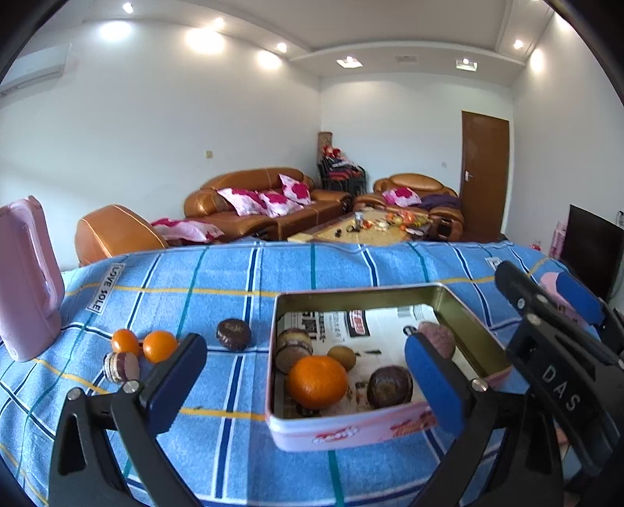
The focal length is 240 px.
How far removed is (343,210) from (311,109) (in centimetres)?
214.6

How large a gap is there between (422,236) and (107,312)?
184.5 centimetres

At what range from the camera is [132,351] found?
0.195m

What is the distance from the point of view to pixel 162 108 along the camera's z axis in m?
1.671

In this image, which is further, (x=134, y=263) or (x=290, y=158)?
(x=290, y=158)

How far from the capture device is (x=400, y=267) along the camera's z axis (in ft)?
1.014

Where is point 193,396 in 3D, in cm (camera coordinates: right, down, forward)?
(-9.8, 11.4, 17.1)

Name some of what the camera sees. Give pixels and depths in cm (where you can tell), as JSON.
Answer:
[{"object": "pink kettle", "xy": [25, 281]}, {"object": "cut dark fruit", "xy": [121, 367], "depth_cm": 15.9}, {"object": "dark round fruit", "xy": [390, 387], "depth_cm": 15.6}, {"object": "purplish fruit", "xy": [438, 336], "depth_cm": 17.2}, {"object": "pink tin box", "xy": [351, 431], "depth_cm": 12.2}, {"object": "small brown-green fruit", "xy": [342, 357]}]

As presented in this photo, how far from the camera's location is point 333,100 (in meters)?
3.707

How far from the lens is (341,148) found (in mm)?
3997

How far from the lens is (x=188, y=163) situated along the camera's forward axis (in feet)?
7.077

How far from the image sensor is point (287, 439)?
122 millimetres

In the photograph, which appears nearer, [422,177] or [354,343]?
[354,343]

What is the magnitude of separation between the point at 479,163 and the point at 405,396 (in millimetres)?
4296

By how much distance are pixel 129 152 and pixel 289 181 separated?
200.1 cm

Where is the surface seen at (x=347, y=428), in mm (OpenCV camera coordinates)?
(26, 99, 120)

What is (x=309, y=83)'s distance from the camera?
3.418 meters

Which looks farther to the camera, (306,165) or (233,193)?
(306,165)
